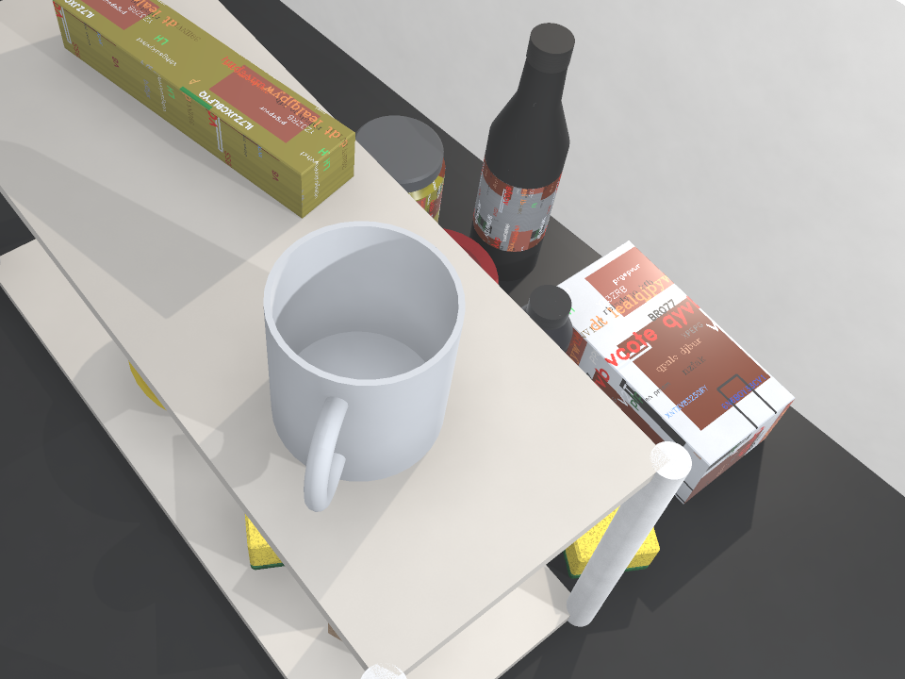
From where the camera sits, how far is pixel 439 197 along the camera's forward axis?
84.4cm

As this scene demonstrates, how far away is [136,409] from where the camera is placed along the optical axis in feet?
2.51

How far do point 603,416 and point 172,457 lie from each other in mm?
343

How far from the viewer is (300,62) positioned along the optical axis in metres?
0.99

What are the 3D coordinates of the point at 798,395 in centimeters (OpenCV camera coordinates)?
(39.3, 6.4, 120.6)

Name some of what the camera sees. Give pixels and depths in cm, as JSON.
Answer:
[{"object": "box", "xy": [213, 97], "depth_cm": 59.0}]

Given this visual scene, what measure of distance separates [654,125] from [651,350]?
42.5 cm

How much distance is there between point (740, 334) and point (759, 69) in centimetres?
34.0

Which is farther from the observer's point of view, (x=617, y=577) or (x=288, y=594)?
(x=288, y=594)

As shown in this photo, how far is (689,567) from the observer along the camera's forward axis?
75.5cm

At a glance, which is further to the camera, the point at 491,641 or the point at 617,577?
the point at 491,641

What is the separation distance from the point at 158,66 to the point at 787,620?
55.0cm

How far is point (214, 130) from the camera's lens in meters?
0.60

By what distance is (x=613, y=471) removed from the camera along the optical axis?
1.740 ft

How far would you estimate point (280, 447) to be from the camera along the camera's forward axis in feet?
1.70

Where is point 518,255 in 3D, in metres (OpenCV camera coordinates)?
(0.052, -0.068, 0.849)

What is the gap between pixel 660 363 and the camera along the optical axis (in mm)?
770

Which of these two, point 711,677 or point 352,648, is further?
point 711,677
